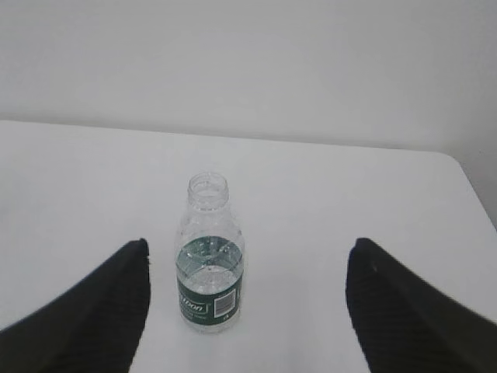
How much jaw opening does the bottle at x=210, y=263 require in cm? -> 5.5
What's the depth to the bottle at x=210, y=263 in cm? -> 29.9
